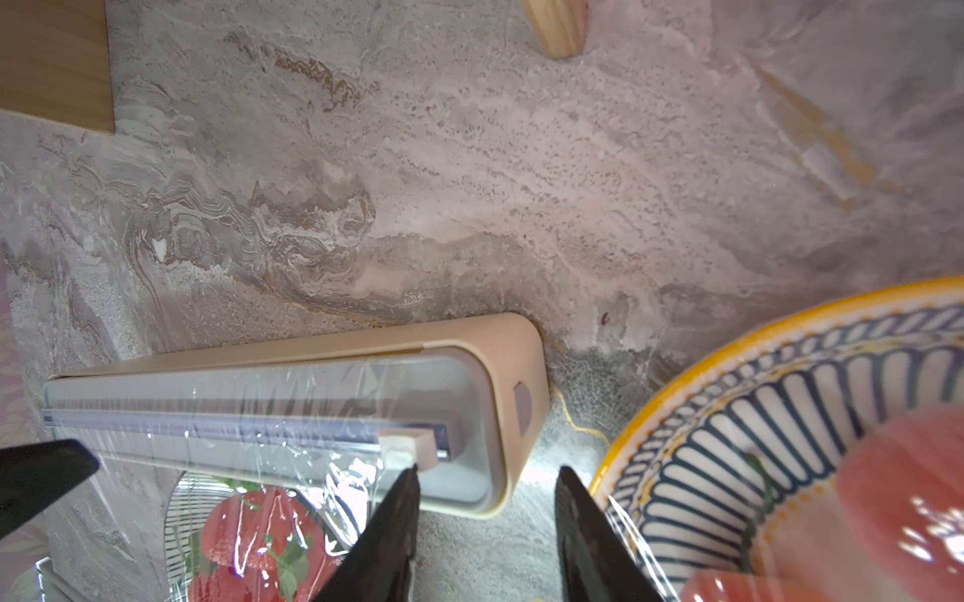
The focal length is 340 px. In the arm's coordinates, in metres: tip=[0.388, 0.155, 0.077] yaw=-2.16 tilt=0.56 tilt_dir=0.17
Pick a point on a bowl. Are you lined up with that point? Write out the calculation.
Bowl: pixel (764, 415)
Going straight down, the gripper lands at: (494, 474)
Error right in the image ≈ 0.078 m
Error up in the image ≈ 0.013 m
Image right, in the arm's axes = (cos(yaw), sin(yaw)) = (cos(-2.16), sin(-2.16)) = (-0.556, -0.831)
Image up, in the arm's axes = (-sin(yaw), cos(yaw)) = (0.831, -0.556)
Move = error right · image right + error up · image up = 0.078 · (-0.556, -0.831) + 0.013 · (0.831, -0.556) = (-0.033, -0.072) m
New position = tip + move = (0.388, 0.155) + (-0.033, -0.072) = (0.355, 0.083) m
Distance to move = √((-0.033)² + (-0.072)²) = 0.079 m
Lined up (within 0.02 m)? 0.079 ≥ 0.02, so no
